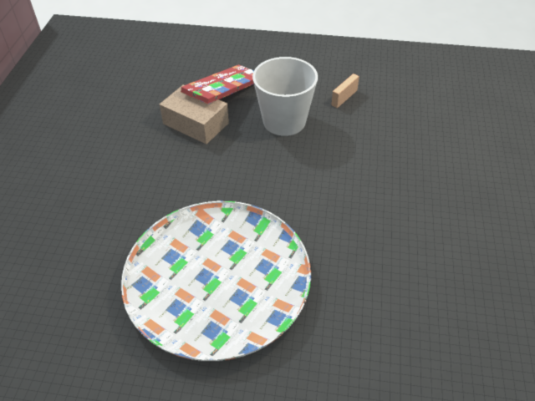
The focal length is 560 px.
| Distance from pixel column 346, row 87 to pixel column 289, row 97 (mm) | 138mm |
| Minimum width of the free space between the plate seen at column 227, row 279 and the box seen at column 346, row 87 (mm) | 245mm |
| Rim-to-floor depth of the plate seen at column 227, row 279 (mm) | 18mm |
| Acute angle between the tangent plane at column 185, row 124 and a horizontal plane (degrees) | 90° |
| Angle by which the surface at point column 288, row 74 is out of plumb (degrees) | 10° |
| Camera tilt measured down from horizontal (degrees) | 49° |
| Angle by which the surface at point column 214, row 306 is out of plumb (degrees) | 90° |
